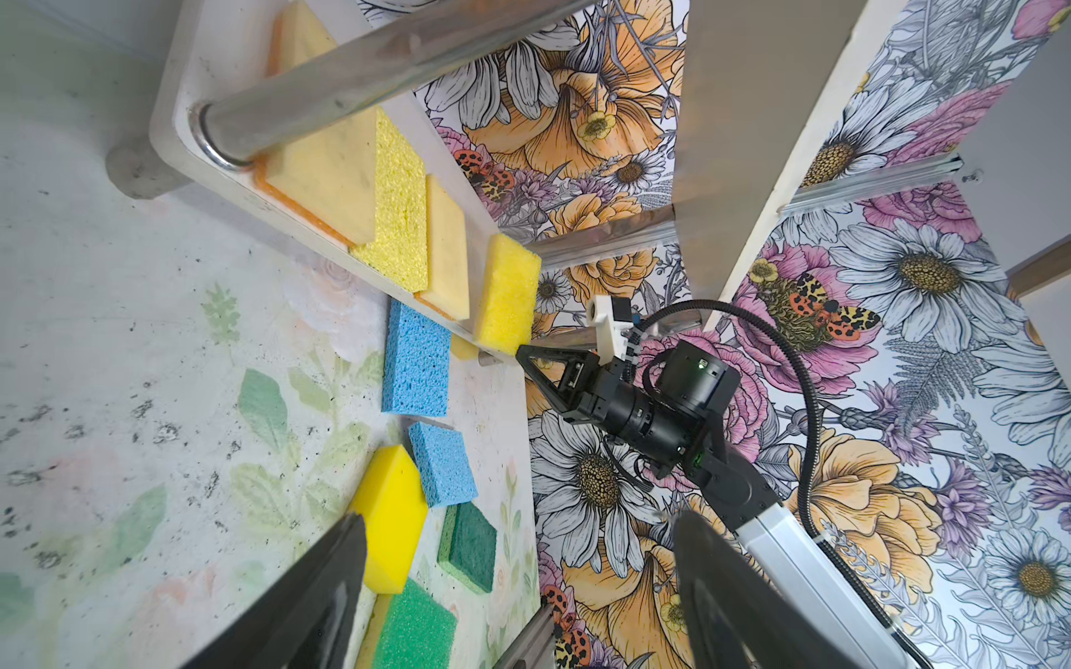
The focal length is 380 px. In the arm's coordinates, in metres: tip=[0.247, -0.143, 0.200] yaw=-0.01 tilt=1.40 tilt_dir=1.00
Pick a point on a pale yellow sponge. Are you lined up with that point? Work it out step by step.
Pale yellow sponge: pixel (444, 296)
Going straight down, the gripper lands at: (45, 542)
Gap right in the picture: about 0.144 m
Gap up in the picture: about 0.183 m
Picture right, in the arm's axes = (cos(yaw), sin(yaw)) = (cos(-0.01), sin(-0.01)) = (1.000, -0.010)
Picture up, in the arm's axes = (-sin(yaw), cos(yaw)) = (0.010, 1.000)
Move = gap right * picture right + gap up * picture up = 0.144 * (1.000, -0.010) + 0.183 * (0.010, 1.000) = (0.146, 0.182) m
Goal = tip + move = (0.247, -0.143) + (0.146, 0.182) = (0.393, 0.039) m
Distance to move = sqrt(0.146^2 + 0.182^2) = 0.233 m
Lined up (within 0.02 m)? 0.233 >= 0.02, so no
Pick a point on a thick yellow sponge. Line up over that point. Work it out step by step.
Thick yellow sponge: pixel (511, 272)
Going straight down, the gripper lands at: (45, 542)
Gap right in the picture: about 0.233 m
Gap up in the picture: about 0.264 m
Picture right, in the arm's axes = (cos(yaw), sin(yaw)) = (cos(-0.01), sin(-0.01)) = (1.000, -0.010)
Picture up, in the arm's axes = (-sin(yaw), cos(yaw)) = (0.010, 1.000)
Move = gap right * picture right + gap up * picture up = 0.233 * (1.000, -0.010) + 0.264 * (0.010, 1.000) = (0.236, 0.262) m
Goal = tip + move = (0.247, -0.143) + (0.236, 0.262) = (0.483, 0.119) m
Distance to move = sqrt(0.236^2 + 0.262^2) = 0.353 m
Lined up before the move (within 0.02 m)? 0.353 >= 0.02, so no
